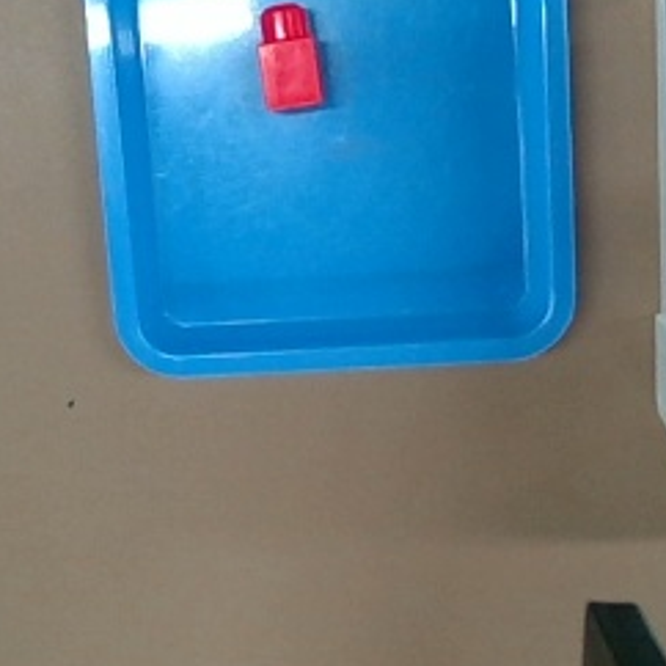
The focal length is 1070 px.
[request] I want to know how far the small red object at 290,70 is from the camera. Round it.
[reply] 59 centimetres
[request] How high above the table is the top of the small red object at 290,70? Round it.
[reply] 3 centimetres
